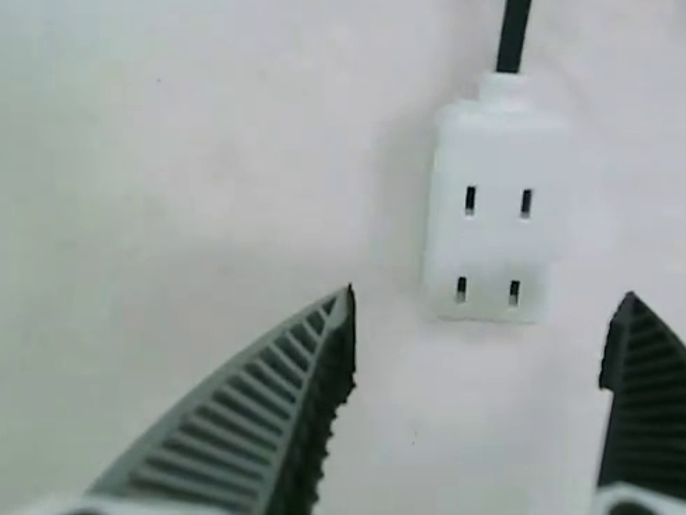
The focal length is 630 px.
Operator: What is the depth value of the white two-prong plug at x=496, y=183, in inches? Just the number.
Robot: 5.8
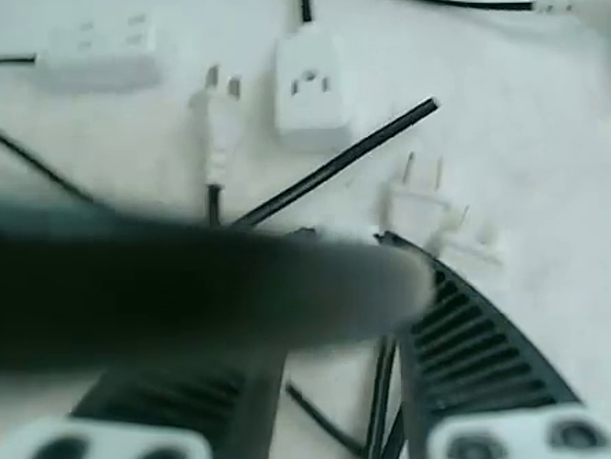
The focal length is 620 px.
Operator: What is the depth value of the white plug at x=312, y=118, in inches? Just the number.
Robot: 9.2
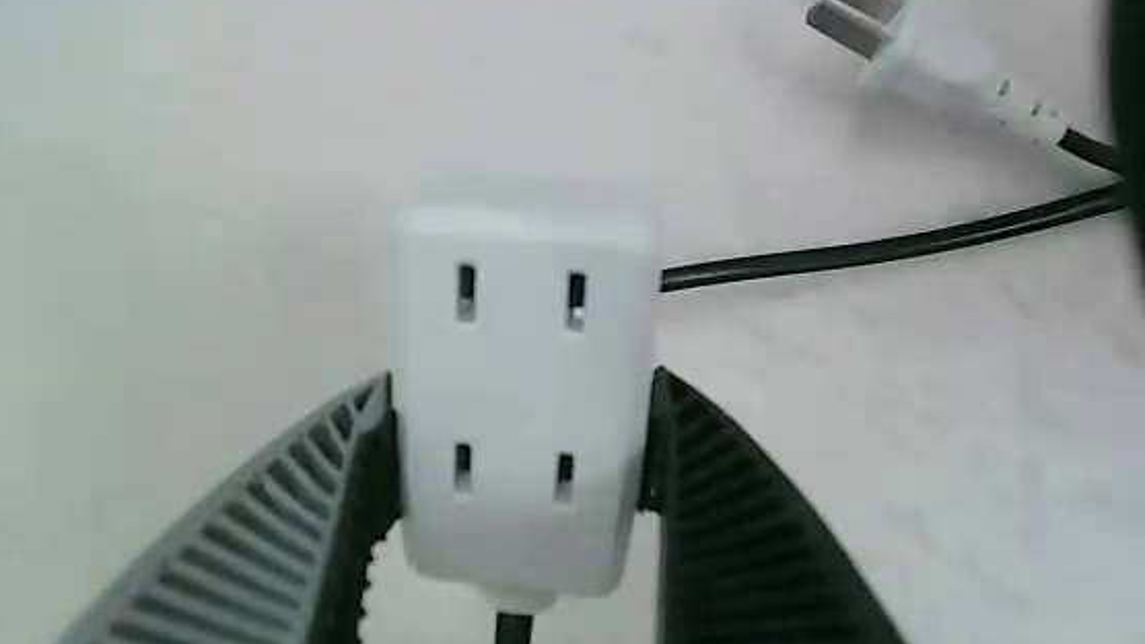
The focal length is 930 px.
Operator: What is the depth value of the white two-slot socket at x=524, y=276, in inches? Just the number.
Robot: 4.4
